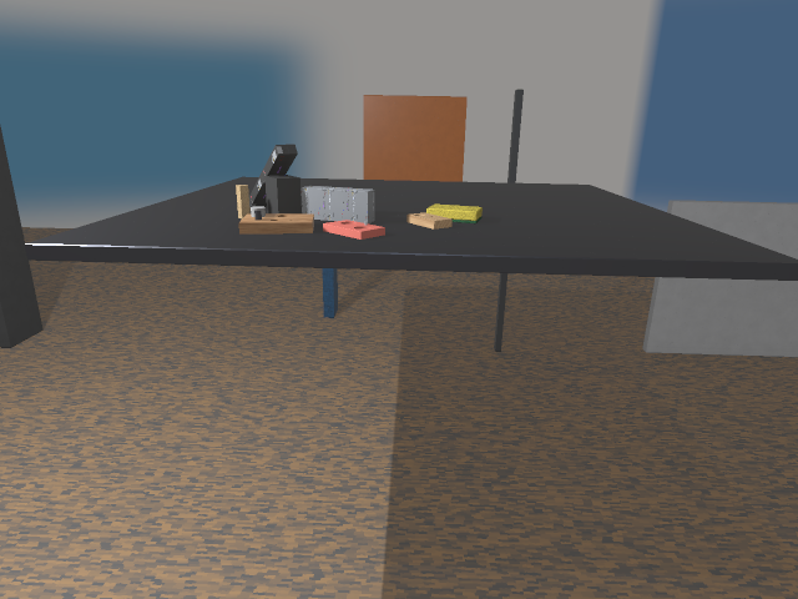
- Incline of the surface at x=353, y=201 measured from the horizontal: 90 degrees
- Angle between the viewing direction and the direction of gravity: 72 degrees
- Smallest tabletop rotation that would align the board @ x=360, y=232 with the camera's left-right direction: 43 degrees
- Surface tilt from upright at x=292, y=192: 0 degrees
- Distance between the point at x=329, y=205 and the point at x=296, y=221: 14.1 cm
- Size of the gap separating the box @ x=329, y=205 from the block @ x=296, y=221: 4.3 cm
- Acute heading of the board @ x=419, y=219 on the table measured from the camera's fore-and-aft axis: 36 degrees
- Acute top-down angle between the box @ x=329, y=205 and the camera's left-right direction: 19 degrees
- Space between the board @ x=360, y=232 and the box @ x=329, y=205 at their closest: 4.7 cm
